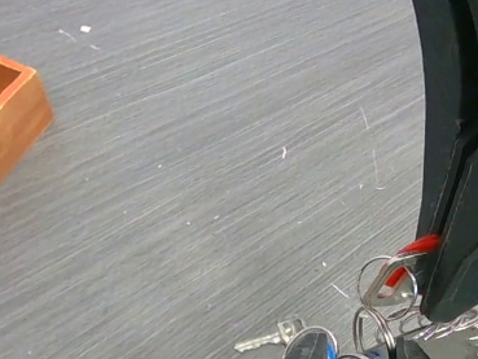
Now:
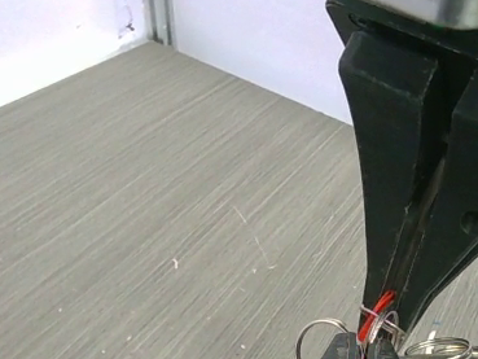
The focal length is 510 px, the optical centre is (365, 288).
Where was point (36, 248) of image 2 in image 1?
[154, 93]
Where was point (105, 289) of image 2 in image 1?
[208, 158]
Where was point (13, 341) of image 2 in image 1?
[108, 184]
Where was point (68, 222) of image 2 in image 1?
[191, 74]
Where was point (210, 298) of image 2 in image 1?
[307, 202]
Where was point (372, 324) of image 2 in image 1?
moved
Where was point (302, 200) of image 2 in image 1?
hidden
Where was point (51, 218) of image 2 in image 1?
[176, 65]
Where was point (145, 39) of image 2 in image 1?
out of view
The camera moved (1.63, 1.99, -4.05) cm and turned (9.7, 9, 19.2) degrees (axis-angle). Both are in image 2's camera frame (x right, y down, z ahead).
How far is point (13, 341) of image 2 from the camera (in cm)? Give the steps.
Same point in image 1: (108, 184)
Lens distortion: too large to triangulate
Depth by eye ≈ 39.3 cm
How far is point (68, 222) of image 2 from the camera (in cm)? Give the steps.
Same point in image 1: (191, 74)
Lens distortion: small
Corrected for the turn = (191, 74) rotated by (-9.7, -9, -19.2) degrees = (57, 239)
Parallax in y = 239 - 222 = 17 px
Pixels from centre = 239 - 288 = -49 px
Depth = (focal length · move down - pixels from centre · move ahead) / parallax = (510 · 1.99 - (-49) · (-4.05)) / 17 = (1014.9 - 198.45) / 17 = 816.45 / 17 = 48.0 cm
